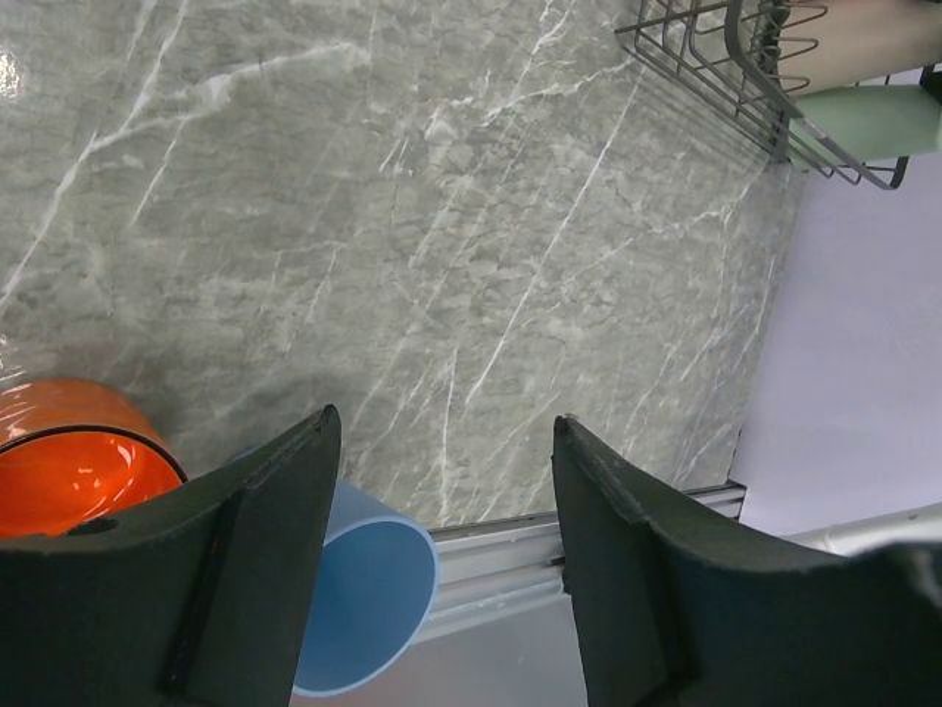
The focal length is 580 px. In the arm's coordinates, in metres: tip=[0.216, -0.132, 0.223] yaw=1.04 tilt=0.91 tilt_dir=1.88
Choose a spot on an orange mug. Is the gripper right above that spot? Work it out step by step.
Orange mug: at (83, 457)
Where the gripper would land: (198, 311)
Gap right in the picture ≈ -0.062 m
Gap up in the picture ≈ -0.066 m
Picture right, in the arm's axes = (cos(yaw), sin(yaw)) = (cos(1.04), sin(1.04)) = (0.506, 0.862)
Picture up, in the arm's axes = (-sin(yaw), cos(yaw)) = (-0.862, 0.506)
Move = gap right · picture right + gap up · picture up = -0.062 · (0.506, 0.862) + (-0.066) · (-0.862, 0.506) = (0.026, -0.087) m
Goal = tip + move = (0.216, -0.132) + (0.026, -0.087) = (0.242, -0.219) m
Distance to move = √(0.026² + (-0.087)²) = 0.091 m
Lined up (within 0.02 m)? 0.091 ≥ 0.02, so no
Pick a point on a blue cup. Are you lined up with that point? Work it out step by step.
Blue cup: at (377, 573)
Where the gripper would land: (198, 311)
Gap right in the picture ≈ 0.051 m
Gap up in the picture ≈ -0.134 m
Picture right, in the arm's axes = (cos(yaw), sin(yaw)) = (cos(1.04), sin(1.04)) = (0.506, 0.862)
Picture up, in the arm's axes = (-sin(yaw), cos(yaw)) = (-0.862, 0.506)
Move = gap right · picture right + gap up · picture up = 0.051 · (0.506, 0.862) + (-0.134) · (-0.862, 0.506) = (0.141, -0.024) m
Goal = tip + move = (0.216, -0.132) + (0.141, -0.024) = (0.357, -0.156) m
Distance to move = √(0.141² + (-0.024)²) = 0.143 m
Lined up (within 0.02 m)? 0.143 ≥ 0.02, so no
